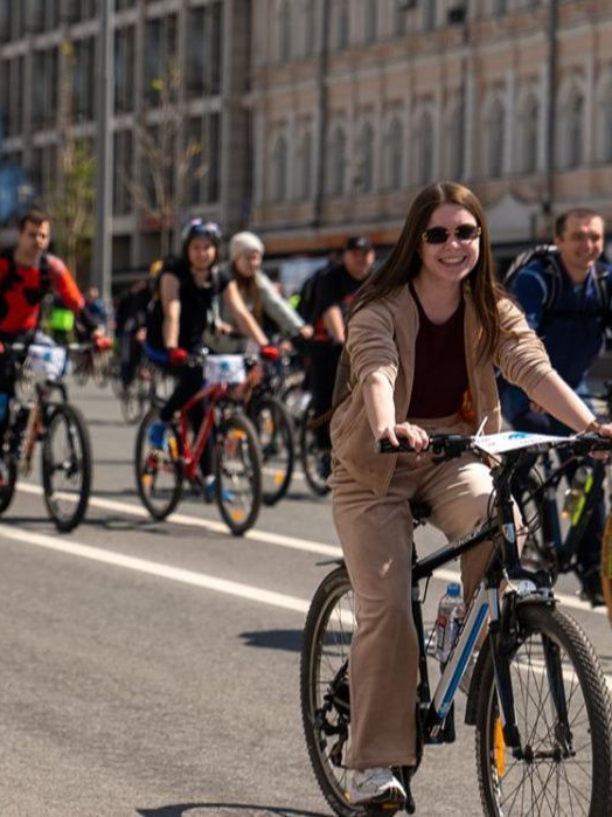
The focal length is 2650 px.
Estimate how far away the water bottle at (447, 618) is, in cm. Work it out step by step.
Edges: (459, 582), (440, 666)
Real size ≈ 20.7 cm
Size in the image = √((459 − 440)² + (666 − 582)²) = 86 px
Distance = focal length × real size ÷ size in the image = 2650 × 20.7 ÷ 86 = 637.8 cm
